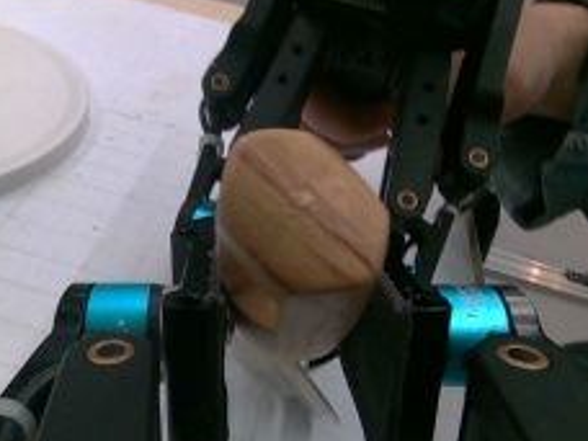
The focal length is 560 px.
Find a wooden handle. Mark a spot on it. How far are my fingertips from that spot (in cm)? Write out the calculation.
Where the fingertips would meet: pixel (278, 267), depth ≈ 11.2 cm
Wooden handle: pixel (300, 215), depth ≈ 8.0 cm
Ahead = object depth - fingertip depth = 8.0 - 11.2 = -3.2 cm
Right of the fingertips ≈ 0.0 cm
Down from the fingertips ≈ -0.9 cm
Straight-line distance = √(ahead² + right² + down²) = √((-3.2)² + 0.0² + (-0.9)²) = 3.3 cm
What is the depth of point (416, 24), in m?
0.158
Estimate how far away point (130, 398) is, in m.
0.062
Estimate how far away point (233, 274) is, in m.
0.084
